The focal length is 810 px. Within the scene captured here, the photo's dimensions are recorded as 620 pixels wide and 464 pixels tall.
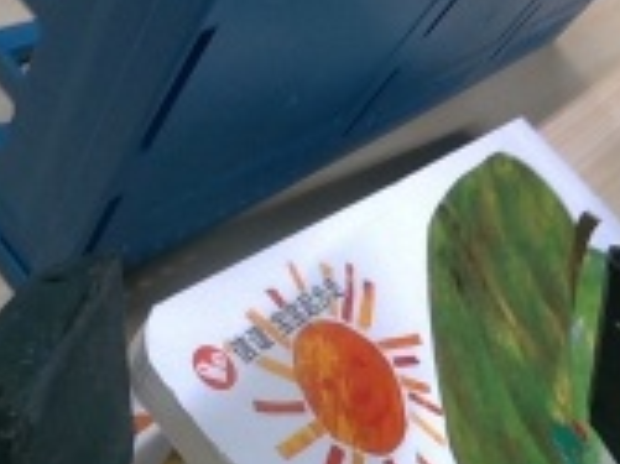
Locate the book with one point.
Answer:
(373,369)

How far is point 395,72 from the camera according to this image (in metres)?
0.181

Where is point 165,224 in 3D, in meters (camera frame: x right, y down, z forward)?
(-0.028, -0.001, 0.151)

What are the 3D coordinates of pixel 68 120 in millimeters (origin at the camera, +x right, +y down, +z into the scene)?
(-36, -17, 119)

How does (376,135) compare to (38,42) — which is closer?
(38,42)

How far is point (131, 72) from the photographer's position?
0.106m

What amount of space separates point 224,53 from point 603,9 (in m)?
0.309

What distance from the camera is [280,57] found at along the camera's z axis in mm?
123

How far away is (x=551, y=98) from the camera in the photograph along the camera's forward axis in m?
0.296

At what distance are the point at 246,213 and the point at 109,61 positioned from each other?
85mm

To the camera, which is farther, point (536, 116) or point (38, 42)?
point (536, 116)

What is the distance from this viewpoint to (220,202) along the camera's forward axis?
6.58 inches

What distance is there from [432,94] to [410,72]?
4.2cm

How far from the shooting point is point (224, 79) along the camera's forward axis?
11.4 cm

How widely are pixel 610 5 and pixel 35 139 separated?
0.323 metres

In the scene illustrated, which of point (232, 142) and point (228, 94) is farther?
point (232, 142)

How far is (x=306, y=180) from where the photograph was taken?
20.7 cm

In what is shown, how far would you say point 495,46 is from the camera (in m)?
0.244
